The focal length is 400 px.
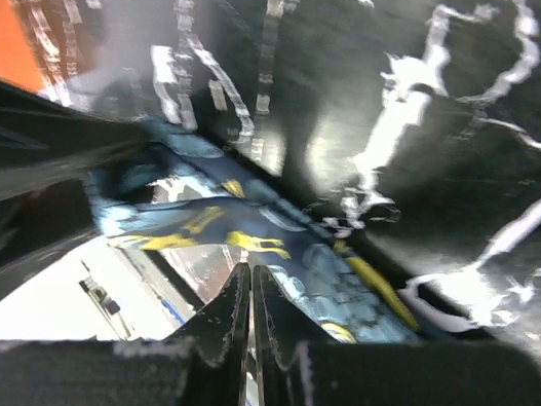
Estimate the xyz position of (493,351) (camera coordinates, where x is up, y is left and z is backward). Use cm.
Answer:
(-1.3, -1.9, -3.4)

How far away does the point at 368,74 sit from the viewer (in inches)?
3.74

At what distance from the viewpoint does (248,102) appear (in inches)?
5.30

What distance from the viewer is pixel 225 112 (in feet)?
0.489

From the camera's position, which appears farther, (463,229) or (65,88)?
(65,88)

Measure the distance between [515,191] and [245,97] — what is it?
85 millimetres

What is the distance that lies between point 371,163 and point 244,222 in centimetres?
5.4

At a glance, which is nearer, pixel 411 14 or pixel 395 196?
pixel 411 14

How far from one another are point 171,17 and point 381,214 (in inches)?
3.93

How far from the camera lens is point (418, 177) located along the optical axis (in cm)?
9.9

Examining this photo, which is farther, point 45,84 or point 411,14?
point 45,84

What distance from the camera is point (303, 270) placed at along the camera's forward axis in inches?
5.55

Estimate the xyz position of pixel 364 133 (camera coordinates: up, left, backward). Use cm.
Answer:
(1.8, -2.4, -10.5)

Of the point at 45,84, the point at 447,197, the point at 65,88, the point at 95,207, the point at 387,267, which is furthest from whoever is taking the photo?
the point at 45,84

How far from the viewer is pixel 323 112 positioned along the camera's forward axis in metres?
0.112

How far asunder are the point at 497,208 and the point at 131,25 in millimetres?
154

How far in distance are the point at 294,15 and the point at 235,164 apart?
6.6 cm

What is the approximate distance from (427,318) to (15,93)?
17.4 centimetres

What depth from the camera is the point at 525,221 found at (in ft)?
0.277

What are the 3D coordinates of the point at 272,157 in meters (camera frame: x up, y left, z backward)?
(0.016, -0.001, -0.141)

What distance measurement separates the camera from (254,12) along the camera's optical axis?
0.112 m

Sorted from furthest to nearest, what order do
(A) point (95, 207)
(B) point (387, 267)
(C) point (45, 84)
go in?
(C) point (45, 84) > (A) point (95, 207) > (B) point (387, 267)

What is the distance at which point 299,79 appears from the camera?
11.2 centimetres
